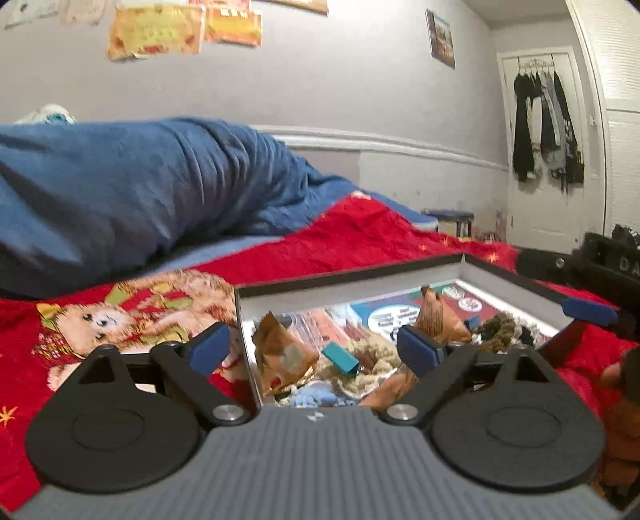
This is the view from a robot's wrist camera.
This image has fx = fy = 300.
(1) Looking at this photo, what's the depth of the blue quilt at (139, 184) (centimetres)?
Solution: 43.6 centimetres, roughly.
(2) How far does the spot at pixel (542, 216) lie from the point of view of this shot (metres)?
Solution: Its depth is about 2.434 metres.
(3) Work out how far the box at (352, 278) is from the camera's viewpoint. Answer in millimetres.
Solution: About 362 millimetres from the camera.
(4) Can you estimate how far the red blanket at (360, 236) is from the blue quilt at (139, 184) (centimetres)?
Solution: Around 47.5 centimetres.
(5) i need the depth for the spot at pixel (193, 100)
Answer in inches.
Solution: About 39.2 inches.
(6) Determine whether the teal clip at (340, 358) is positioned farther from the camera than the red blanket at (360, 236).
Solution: no
